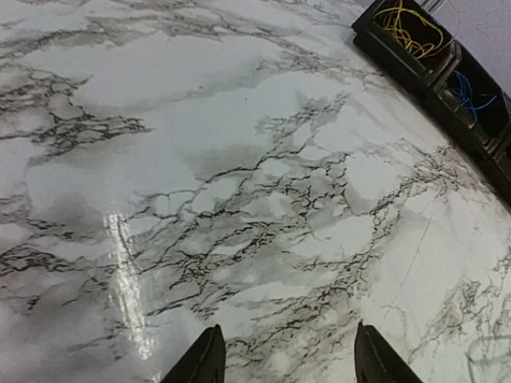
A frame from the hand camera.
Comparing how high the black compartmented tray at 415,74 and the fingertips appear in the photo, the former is higher.
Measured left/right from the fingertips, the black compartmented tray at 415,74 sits 15 cm to the right.
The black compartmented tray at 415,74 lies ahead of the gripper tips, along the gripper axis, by 30 cm.
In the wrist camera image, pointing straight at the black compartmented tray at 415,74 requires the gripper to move up.
